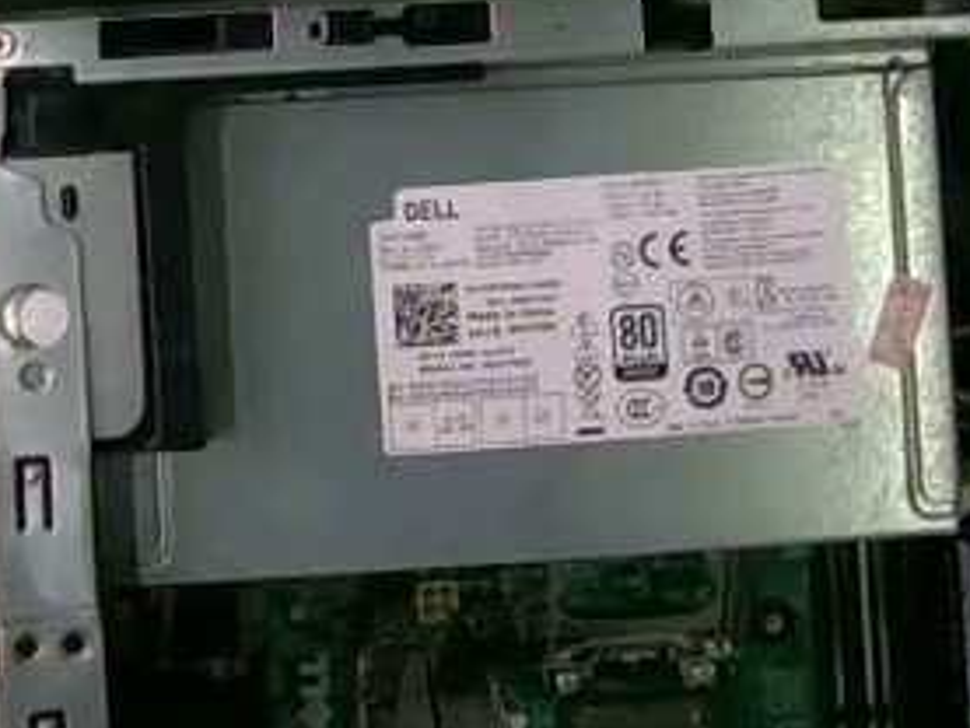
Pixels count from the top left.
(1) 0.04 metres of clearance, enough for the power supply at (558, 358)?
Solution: No.
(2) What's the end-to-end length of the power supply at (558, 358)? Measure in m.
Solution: 0.119
